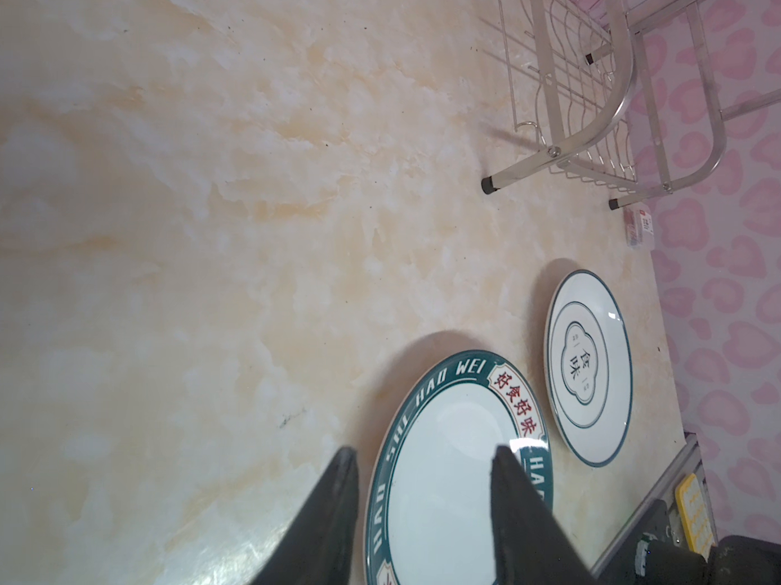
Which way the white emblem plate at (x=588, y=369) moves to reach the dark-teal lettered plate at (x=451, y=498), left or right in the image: left.
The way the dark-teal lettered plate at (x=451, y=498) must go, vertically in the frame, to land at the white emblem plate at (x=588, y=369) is up.
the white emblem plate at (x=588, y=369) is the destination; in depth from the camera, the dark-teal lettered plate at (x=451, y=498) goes farther
